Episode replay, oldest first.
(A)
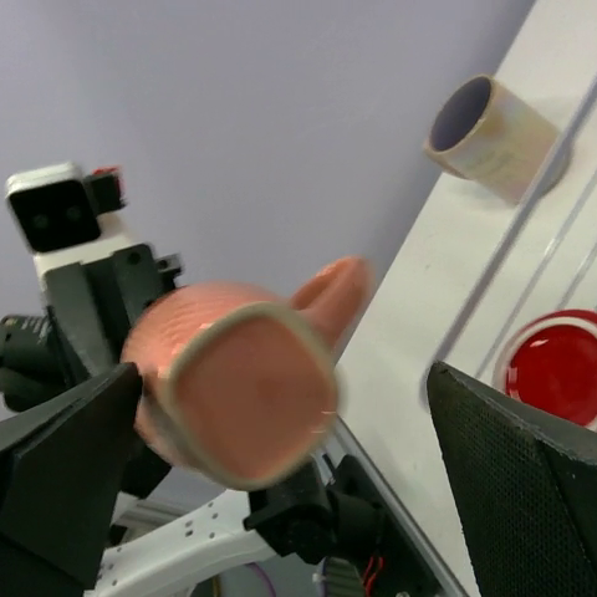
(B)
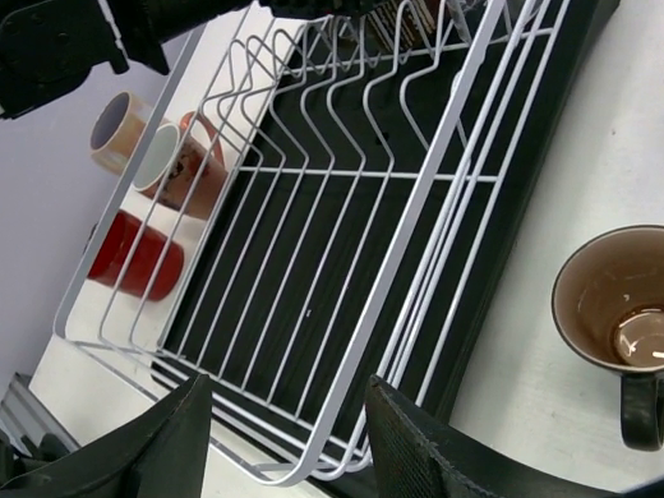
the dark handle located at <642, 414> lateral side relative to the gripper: right
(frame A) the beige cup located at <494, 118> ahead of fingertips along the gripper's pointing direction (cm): 34
